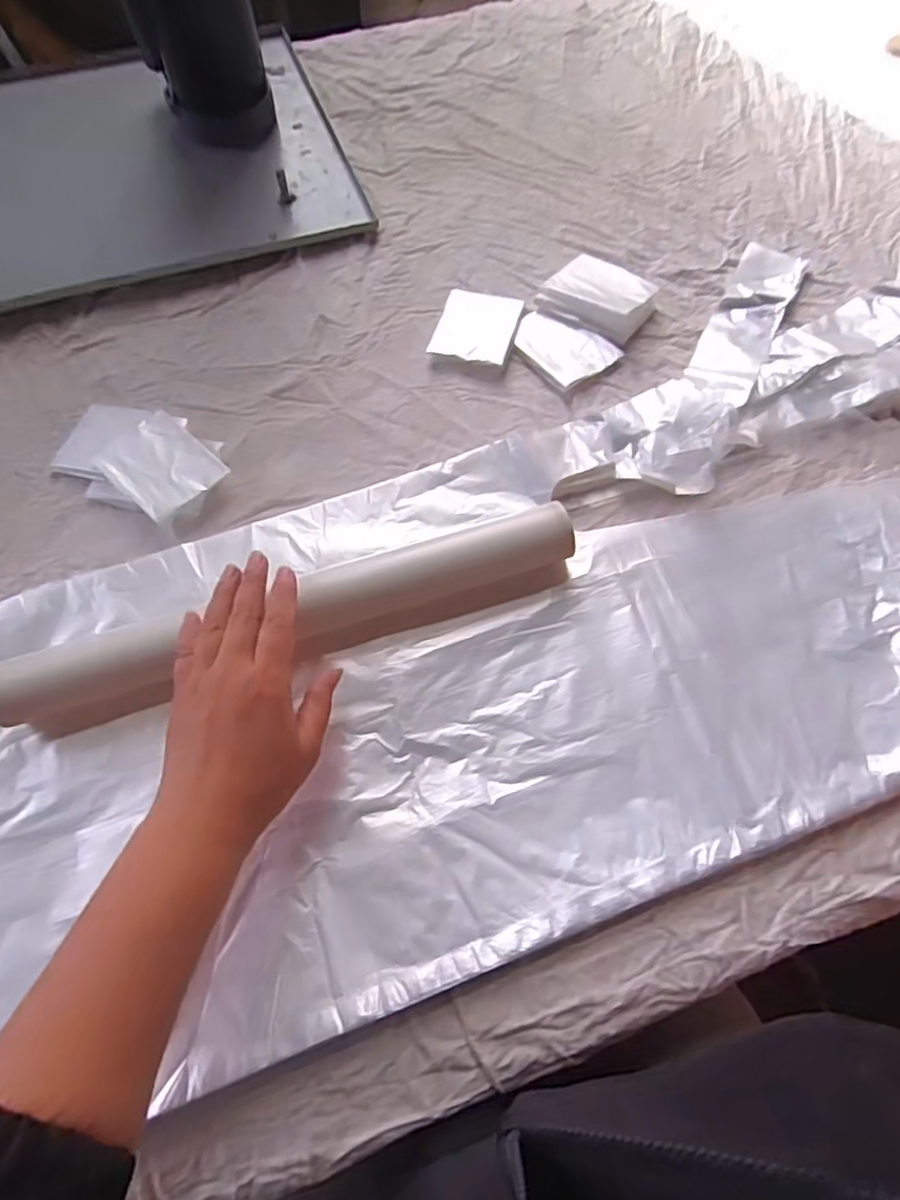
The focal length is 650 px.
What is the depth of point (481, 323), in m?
0.54
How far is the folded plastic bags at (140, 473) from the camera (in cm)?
48.4
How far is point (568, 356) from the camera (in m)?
0.53
